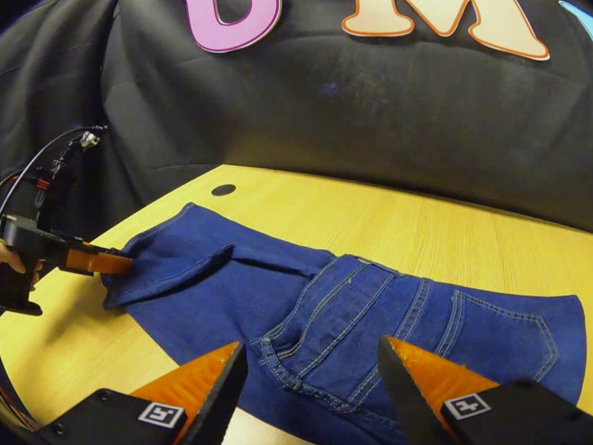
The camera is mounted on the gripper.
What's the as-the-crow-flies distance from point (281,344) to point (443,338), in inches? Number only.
5.6
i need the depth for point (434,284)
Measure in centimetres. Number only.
23.9
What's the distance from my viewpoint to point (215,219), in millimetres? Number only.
446
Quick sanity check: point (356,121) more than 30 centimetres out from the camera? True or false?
true
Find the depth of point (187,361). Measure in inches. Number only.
8.5
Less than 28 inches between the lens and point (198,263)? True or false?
true
